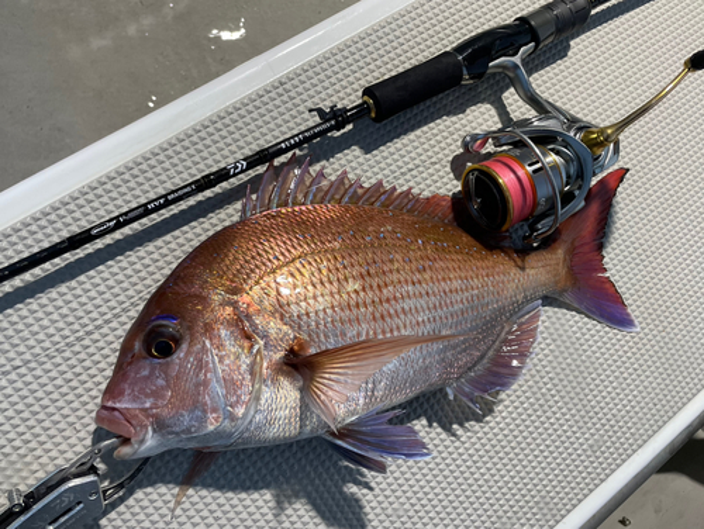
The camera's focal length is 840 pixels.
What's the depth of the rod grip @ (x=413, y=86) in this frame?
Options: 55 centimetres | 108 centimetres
55 centimetres
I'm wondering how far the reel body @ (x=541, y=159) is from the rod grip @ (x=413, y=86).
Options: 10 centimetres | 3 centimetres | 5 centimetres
10 centimetres
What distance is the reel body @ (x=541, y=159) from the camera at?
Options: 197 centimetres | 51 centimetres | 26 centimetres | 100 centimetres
51 centimetres
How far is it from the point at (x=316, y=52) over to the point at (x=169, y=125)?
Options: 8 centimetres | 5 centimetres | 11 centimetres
11 centimetres
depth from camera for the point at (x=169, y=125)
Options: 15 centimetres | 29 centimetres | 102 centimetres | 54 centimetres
54 centimetres
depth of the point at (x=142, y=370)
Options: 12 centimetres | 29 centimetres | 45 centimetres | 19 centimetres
45 centimetres
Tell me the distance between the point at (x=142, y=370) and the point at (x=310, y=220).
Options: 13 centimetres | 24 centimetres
13 centimetres
